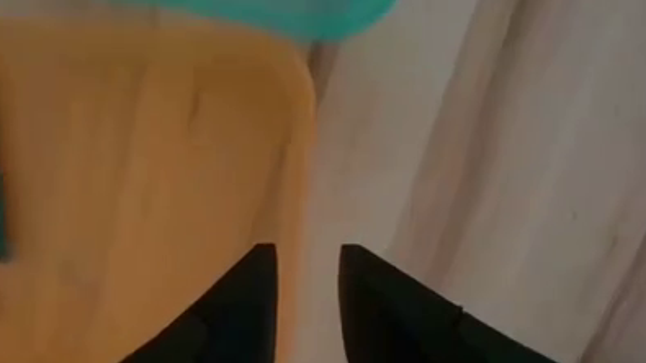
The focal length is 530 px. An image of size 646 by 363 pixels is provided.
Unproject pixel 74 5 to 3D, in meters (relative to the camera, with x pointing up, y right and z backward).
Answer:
(0.066, -0.093, -0.190)

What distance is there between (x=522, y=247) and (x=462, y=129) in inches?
2.13

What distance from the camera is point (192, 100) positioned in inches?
7.88

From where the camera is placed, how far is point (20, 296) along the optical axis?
0.220 metres

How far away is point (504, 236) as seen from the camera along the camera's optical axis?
21.7 centimetres

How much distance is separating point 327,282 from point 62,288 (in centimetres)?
11.5

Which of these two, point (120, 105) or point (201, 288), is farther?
point (201, 288)

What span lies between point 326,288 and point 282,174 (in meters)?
0.052

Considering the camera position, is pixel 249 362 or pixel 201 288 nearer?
pixel 249 362

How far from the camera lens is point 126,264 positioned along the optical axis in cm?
21.7

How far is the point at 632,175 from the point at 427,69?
0.088m

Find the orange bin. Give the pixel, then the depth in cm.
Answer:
(134, 143), 20.4 cm

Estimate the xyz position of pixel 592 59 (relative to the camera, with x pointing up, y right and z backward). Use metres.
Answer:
(0.044, 0.096, -0.200)

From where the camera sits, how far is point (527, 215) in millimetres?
215

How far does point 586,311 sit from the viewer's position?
0.225 metres

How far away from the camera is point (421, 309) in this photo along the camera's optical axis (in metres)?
0.077

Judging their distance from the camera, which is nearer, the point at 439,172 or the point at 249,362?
the point at 249,362

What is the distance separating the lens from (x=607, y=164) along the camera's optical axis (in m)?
0.210
